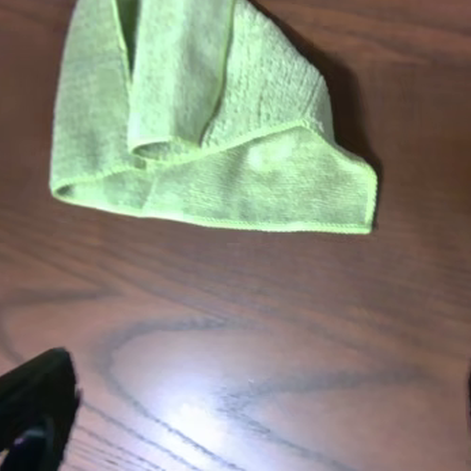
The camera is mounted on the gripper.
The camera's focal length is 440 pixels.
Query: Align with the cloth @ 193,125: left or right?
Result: left
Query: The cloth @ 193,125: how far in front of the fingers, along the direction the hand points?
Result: about 193 mm
